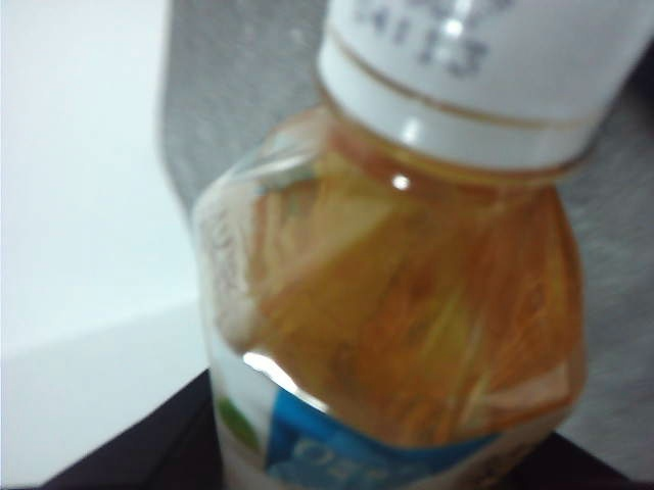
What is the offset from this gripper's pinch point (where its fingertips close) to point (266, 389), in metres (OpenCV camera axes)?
(-0.017, 0.003, -0.018)

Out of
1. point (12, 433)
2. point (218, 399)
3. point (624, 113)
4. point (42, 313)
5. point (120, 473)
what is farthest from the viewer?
point (42, 313)

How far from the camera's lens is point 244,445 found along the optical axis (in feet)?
0.226

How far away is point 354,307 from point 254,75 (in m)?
0.321

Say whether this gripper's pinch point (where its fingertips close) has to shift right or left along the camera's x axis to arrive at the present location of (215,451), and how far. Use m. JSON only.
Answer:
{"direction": "left", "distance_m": 0.025}

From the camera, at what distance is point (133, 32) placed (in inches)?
23.36

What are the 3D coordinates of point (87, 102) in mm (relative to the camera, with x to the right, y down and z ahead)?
(-342, -199, 645)

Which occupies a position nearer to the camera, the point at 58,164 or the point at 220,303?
the point at 220,303

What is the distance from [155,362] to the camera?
70.3 centimetres

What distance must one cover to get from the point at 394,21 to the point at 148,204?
24.36 inches

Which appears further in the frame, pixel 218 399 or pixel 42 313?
pixel 42 313

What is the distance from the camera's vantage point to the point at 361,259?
20.5 centimetres

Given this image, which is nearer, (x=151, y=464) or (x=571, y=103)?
(x=151, y=464)

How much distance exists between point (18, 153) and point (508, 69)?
2.190 ft

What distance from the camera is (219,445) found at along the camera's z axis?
96 millimetres

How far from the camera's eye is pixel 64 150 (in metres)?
0.683

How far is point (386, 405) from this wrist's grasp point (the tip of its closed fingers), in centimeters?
3.1

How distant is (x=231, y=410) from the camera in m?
0.099

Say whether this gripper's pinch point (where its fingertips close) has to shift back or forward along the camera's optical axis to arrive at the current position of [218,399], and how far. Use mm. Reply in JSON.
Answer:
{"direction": "back", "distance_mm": 27}

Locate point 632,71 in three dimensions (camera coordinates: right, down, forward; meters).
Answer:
(0.115, -0.068, 0.180)

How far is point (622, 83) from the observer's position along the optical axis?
184 millimetres

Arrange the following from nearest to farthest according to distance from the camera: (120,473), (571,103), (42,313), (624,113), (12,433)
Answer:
1. (120,473)
2. (624,113)
3. (571,103)
4. (12,433)
5. (42,313)

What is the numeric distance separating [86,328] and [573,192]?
70.9 cm

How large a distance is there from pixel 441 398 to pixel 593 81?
0.545ft

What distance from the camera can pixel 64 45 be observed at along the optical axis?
565 mm

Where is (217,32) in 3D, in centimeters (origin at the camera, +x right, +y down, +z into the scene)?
(-12.2, -22.3, 48.4)

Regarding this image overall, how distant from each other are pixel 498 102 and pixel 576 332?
4.80 inches
